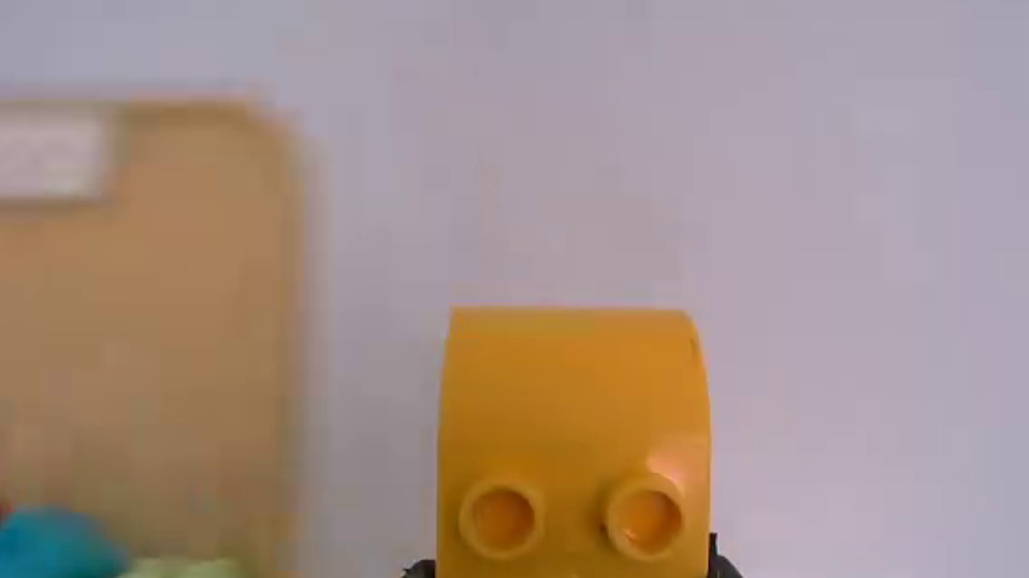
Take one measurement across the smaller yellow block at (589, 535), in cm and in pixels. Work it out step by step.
Actual size ≈ 3.1 cm
Edge pixels: (436, 533), (708, 537)
Size in the image = √((708 - 436)² + (537 - 533)²) = 272 px
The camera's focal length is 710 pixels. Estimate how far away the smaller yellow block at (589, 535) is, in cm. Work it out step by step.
Depth = focal length · actual size / size in the image = 710 · 3.1 / 272 = 8.1 cm
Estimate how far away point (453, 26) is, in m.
0.285
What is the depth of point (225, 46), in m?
0.281
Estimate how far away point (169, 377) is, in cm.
24.6
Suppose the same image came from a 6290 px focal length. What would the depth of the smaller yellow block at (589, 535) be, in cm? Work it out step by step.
Depth = focal length · actual size / size in the image = 6290 · 3.1 / 272 = 71.7 cm
